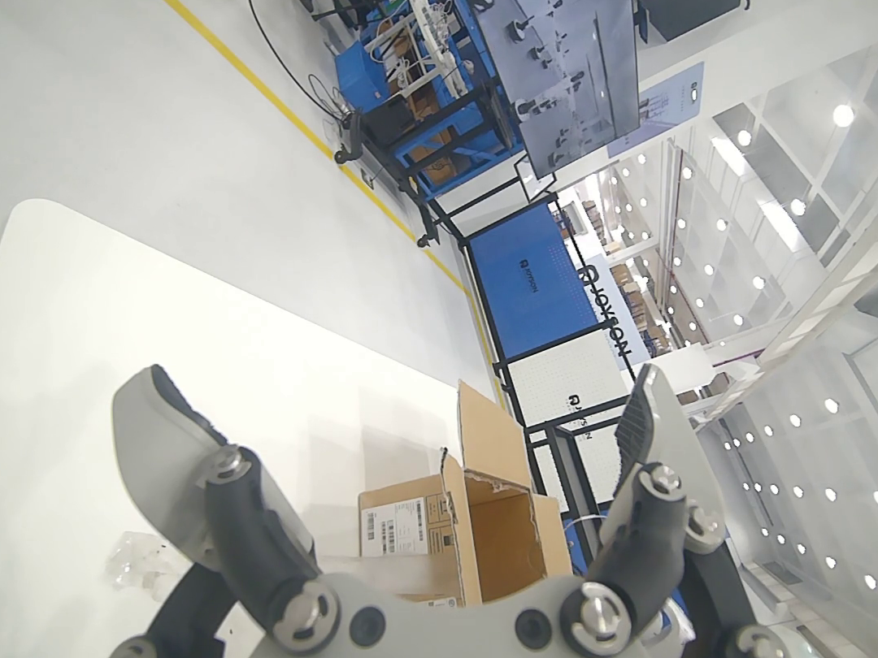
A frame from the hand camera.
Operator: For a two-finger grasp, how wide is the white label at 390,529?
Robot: 5.9 cm
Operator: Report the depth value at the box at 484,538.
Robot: 71.7 cm
